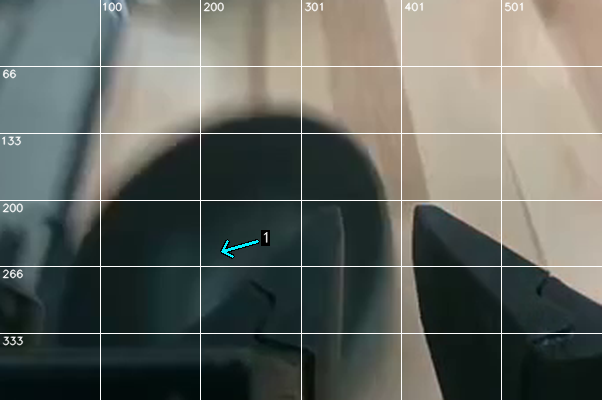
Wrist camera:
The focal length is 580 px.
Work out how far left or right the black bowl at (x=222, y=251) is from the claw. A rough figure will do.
Left 60 millimetres.
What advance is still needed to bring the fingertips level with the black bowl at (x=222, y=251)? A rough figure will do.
~153 millimetres.
